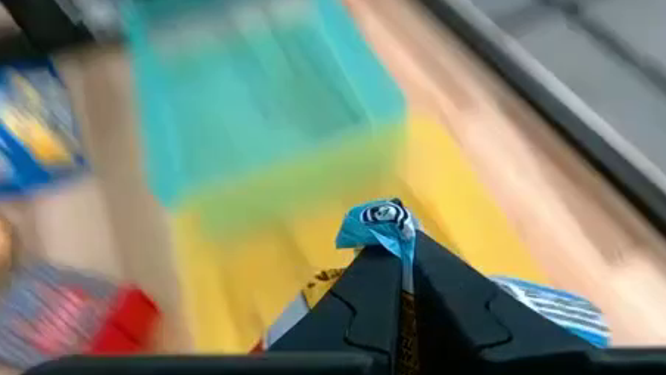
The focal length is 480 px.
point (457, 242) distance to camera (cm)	34.3
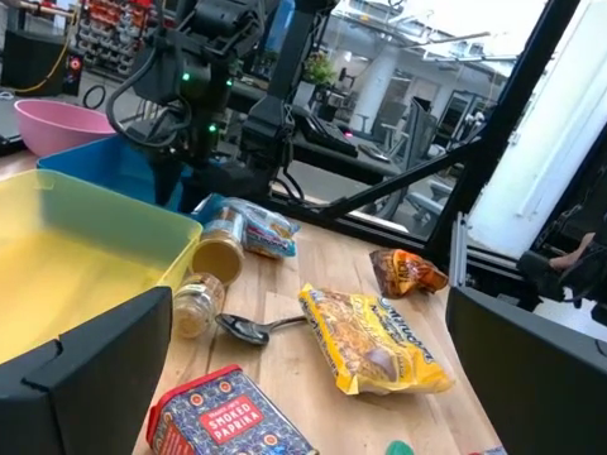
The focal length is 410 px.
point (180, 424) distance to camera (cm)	22.3
